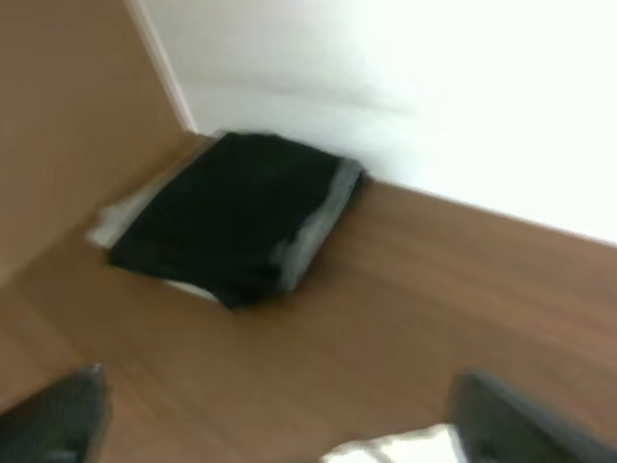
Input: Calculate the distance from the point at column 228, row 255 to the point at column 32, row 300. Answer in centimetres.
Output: Approx. 34.1 cm.
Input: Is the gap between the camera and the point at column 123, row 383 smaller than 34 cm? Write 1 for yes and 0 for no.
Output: 0
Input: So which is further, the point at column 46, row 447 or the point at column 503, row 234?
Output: The point at column 503, row 234.
